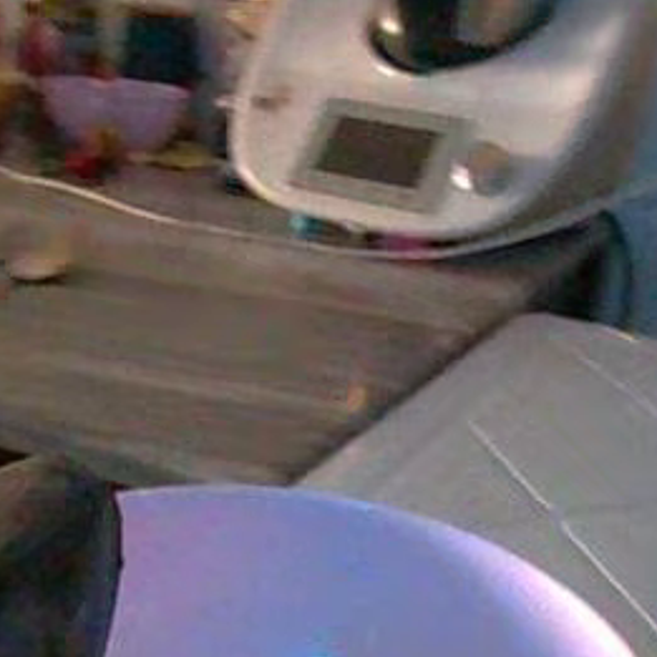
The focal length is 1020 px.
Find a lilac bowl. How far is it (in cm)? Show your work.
Position in the image: (139, 109)
Endpoints: (46, 103), (180, 121)
Size in the image = √((180 - 46)² + (121 - 103)²) = 135 px
Physical size ≈ 13.6 cm
Depth = focal length × physical size / size in the image = 1020 × 13.6 / 135 = 102.8 cm
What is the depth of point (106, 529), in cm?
9.5
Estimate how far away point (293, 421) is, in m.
0.49
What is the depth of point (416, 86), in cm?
72.1
